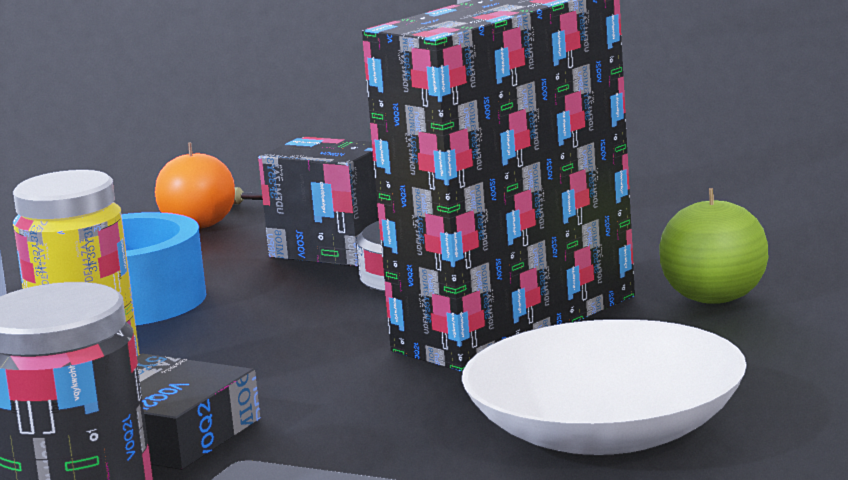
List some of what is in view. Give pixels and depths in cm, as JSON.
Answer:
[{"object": "bowl", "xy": [604, 384], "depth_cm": 120.6}]

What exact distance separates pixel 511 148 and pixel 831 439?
0.27 meters

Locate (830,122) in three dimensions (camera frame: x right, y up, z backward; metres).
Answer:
(0.335, 0.097, -1.740)

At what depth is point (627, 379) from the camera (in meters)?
1.21

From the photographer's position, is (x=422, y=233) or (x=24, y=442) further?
(x=422, y=233)

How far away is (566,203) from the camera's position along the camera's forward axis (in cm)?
130.5

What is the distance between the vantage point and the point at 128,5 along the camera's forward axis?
249.6 centimetres

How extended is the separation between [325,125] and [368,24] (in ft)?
1.42

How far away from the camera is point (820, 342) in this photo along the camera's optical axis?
4.142ft

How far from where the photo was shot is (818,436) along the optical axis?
1.13 m

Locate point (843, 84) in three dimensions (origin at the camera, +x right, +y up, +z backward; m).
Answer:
(0.369, 0.137, -1.858)

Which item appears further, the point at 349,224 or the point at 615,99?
the point at 349,224

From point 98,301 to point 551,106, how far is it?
333 mm

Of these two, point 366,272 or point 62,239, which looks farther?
point 366,272

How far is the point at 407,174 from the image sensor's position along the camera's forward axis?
1.25 meters

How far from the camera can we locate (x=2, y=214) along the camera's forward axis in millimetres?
1674

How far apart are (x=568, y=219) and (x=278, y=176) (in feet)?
0.86

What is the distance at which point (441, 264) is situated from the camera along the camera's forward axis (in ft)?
4.10
